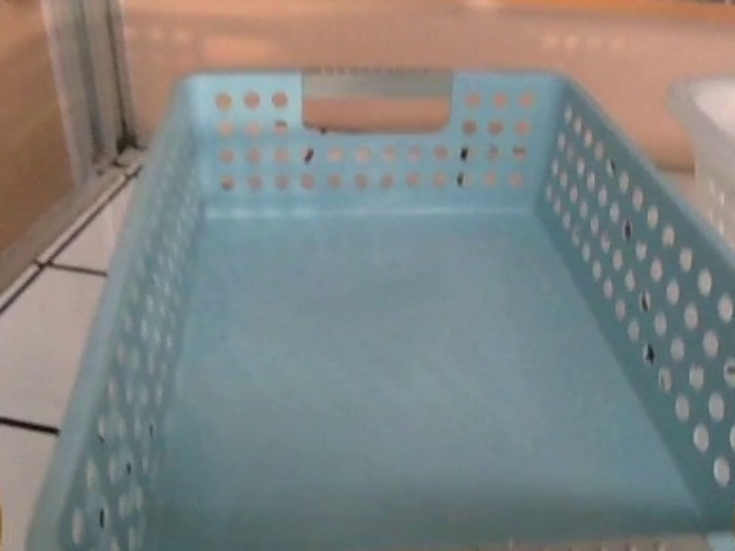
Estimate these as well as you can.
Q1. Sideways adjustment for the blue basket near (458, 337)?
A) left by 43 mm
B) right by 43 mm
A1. B) right by 43 mm

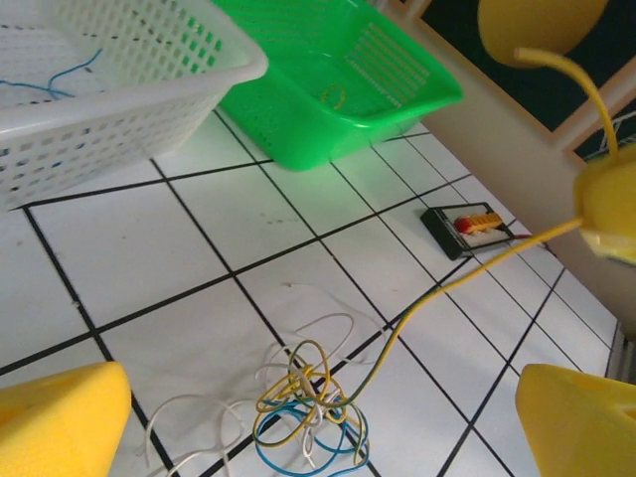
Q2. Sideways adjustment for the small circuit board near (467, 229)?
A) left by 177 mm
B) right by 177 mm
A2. B) right by 177 mm

